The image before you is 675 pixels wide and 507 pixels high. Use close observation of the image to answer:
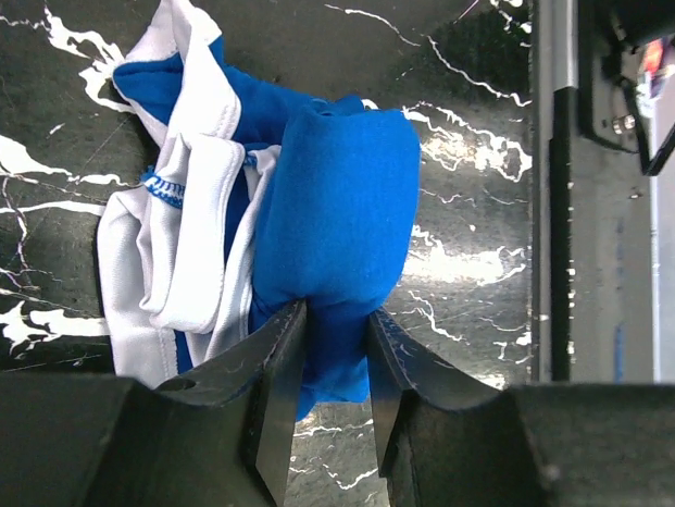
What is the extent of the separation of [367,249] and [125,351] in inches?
3.15

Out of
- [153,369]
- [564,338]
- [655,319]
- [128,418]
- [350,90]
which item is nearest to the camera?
[128,418]

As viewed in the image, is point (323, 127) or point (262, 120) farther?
point (262, 120)

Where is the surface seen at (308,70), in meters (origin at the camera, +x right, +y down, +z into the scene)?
(-0.012, -0.074, 0.172)

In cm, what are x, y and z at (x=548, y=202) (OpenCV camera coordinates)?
(14.6, -3.5, 29.3)

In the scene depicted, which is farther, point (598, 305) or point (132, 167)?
point (598, 305)

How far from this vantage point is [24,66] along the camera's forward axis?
0.120 metres

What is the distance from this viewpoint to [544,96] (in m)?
0.295

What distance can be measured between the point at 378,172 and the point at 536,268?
0.606 ft

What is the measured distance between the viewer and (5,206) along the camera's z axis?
0.116 m

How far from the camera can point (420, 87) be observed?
0.207 m

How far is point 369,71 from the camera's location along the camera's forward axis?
18.9 cm

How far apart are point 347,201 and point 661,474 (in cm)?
9.6

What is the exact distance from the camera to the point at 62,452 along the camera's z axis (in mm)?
30

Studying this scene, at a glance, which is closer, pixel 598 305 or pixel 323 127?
pixel 323 127

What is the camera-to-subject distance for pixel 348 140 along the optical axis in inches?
4.47

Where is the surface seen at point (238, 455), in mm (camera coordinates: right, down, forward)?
(-14, 28, 58)

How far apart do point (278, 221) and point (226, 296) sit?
27 mm

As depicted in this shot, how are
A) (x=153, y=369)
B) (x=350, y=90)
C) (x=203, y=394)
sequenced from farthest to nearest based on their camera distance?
(x=350, y=90) → (x=153, y=369) → (x=203, y=394)

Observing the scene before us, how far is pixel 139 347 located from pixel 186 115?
7.1 cm

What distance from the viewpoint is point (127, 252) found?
12.8 centimetres

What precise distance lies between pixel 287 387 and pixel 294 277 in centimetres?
3.2

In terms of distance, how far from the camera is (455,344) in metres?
0.213
